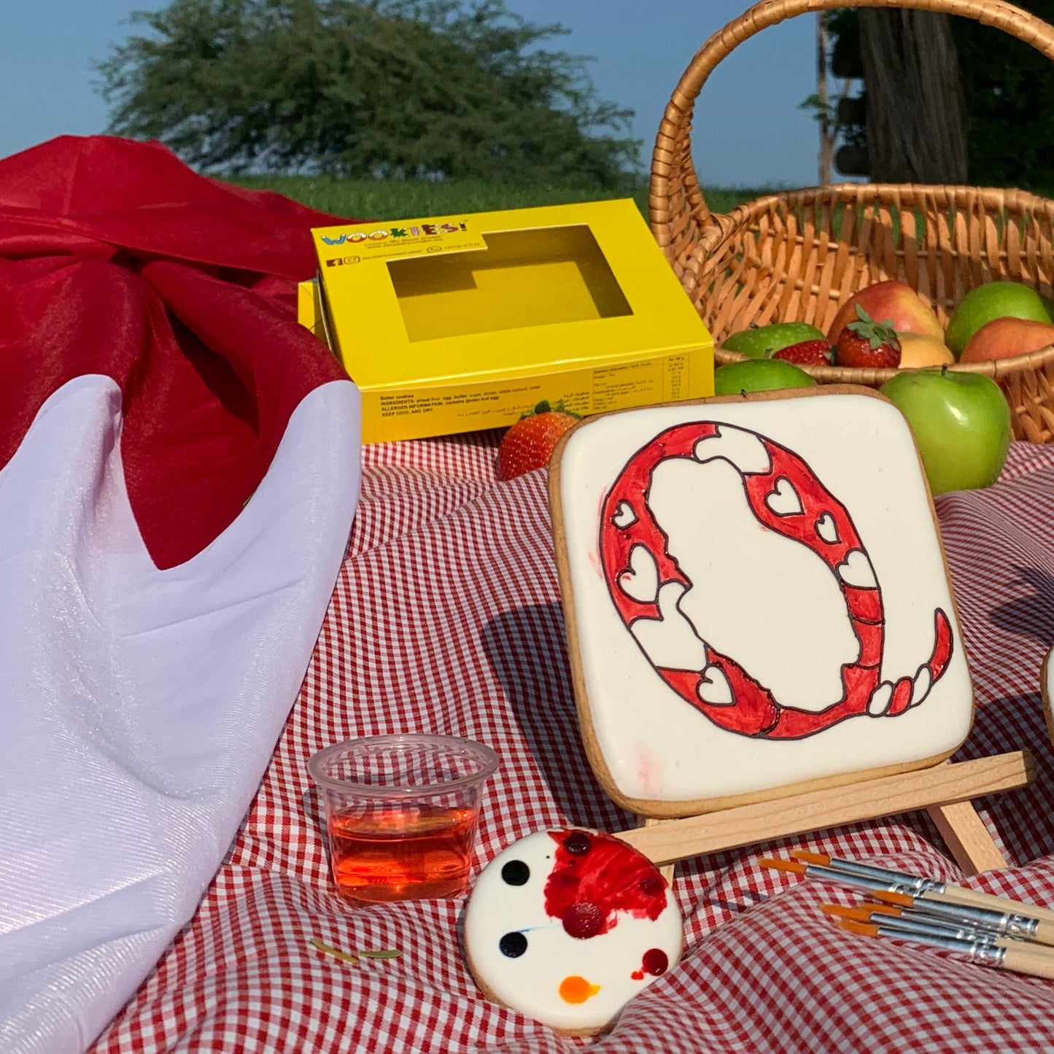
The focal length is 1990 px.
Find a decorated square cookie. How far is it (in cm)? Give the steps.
Location: (756, 598)
Endpoints: (658, 408), (847, 781)
Apparent span = √((847 − 658)² + (781 − 408)²) = 418 px
Real span ≈ 13.9 cm
Depth = focal length × real span / apparent span = 1990 × 13.9 / 418 = 66.2 cm
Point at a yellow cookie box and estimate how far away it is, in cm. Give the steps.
Location: (505, 316)
Endpoints: (300, 313), (701, 322)
Apparent span = √((701 − 300)² + (322 − 313)²) = 401 px
Real span ≈ 21.5 cm
Depth = focal length × real span / apparent span = 1990 × 21.5 / 401 = 106.7 cm
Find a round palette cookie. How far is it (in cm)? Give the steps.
Location: (570, 928)
Endpoints: (465, 936), (680, 919)
Apparent span = √((680 − 465)² + (936 − 919)²) = 216 px
Real span ≈ 6.5 cm
Depth = focal length × real span / apparent span = 1990 × 6.5 / 216 = 59.9 cm
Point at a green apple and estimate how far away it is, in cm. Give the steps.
Location: (954, 425)
Endpoints: (916, 370), (993, 482)
Apparent span = √((993 − 916)² + (482 − 370)²) = 136 px
Real span ≈ 6.8 cm
Depth = focal length × real span / apparent span = 1990 × 6.8 / 136 = 99.5 cm
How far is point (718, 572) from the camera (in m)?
0.662
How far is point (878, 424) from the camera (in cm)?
69.7
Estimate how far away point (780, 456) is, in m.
0.686
